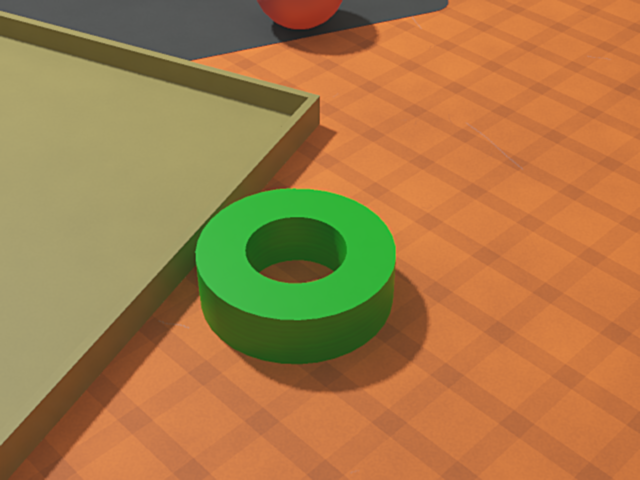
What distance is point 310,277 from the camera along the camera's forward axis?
32.4 centimetres

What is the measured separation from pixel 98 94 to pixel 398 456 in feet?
0.70

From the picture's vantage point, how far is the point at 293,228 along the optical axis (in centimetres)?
32.1

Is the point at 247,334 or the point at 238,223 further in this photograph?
the point at 238,223

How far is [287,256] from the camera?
329 millimetres

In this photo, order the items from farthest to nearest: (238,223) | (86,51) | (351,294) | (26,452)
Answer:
(86,51), (238,223), (351,294), (26,452)

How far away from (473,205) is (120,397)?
0.478ft

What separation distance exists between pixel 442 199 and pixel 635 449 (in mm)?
120

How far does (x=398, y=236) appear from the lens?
0.34m

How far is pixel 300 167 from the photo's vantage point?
1.217 ft

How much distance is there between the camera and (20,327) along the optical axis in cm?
30.1

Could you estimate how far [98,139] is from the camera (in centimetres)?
37.9

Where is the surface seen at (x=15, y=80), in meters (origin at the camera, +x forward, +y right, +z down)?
(0.412, -0.129, -0.067)

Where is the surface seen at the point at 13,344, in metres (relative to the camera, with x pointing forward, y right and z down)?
(0.296, -0.093, 0.032)

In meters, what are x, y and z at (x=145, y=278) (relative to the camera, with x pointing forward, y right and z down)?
(0.303, -0.054, 0.012)

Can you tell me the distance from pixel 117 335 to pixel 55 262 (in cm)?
4.6

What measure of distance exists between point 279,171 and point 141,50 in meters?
0.09

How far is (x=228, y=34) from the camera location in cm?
44.9

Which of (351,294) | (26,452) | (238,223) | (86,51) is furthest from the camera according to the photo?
(86,51)

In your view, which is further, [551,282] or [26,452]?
[551,282]

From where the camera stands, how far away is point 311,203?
323 mm

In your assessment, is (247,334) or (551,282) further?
(551,282)

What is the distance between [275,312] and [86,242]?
0.277 feet
